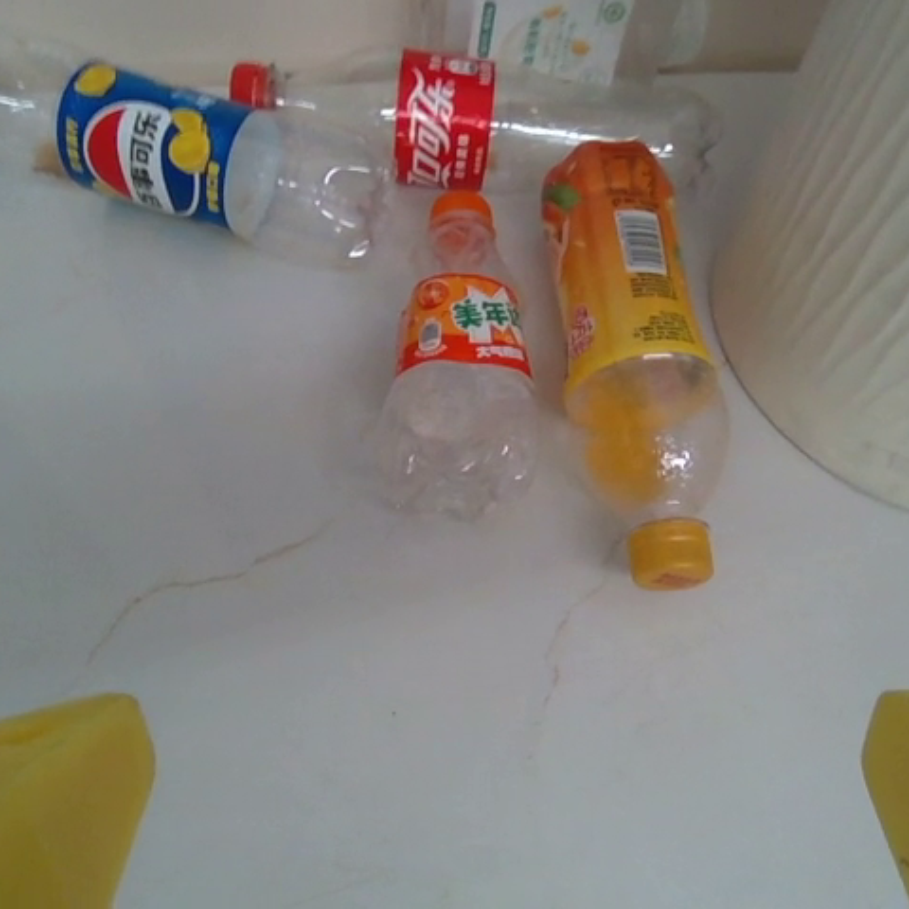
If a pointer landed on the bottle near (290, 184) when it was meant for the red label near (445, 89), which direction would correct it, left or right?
Right
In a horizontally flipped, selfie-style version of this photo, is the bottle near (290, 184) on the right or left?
Right
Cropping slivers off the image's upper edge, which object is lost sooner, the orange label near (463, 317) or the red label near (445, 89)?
The red label
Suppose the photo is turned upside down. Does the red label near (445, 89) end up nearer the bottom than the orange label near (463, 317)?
Yes
